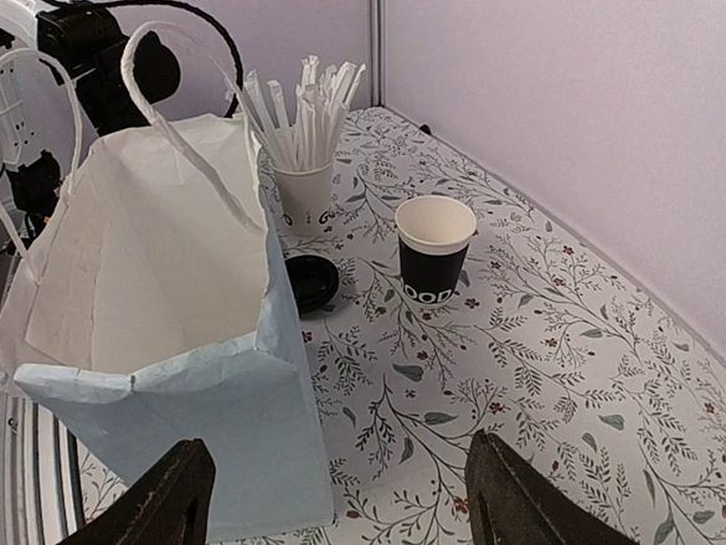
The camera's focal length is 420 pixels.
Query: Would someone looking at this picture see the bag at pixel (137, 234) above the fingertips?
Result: yes
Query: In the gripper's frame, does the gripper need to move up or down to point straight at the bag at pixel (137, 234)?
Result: down
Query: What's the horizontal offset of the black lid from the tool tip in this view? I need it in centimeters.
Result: left 2.1
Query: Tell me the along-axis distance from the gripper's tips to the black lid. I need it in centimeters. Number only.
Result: 39.5
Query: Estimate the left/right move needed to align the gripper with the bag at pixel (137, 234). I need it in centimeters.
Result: left 15.7
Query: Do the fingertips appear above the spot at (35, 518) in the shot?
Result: yes
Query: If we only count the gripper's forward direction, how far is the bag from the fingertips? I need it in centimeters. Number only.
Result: 23.0
